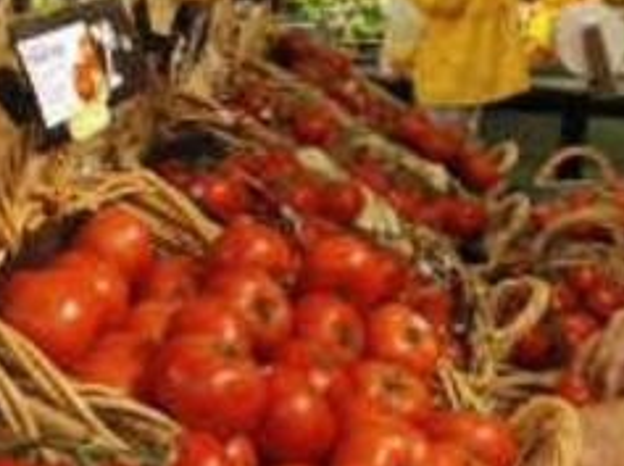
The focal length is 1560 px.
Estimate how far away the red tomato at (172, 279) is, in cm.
202.7
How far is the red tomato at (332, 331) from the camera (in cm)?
203.3
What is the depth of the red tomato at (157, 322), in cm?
188.4
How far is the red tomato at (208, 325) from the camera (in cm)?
181.2
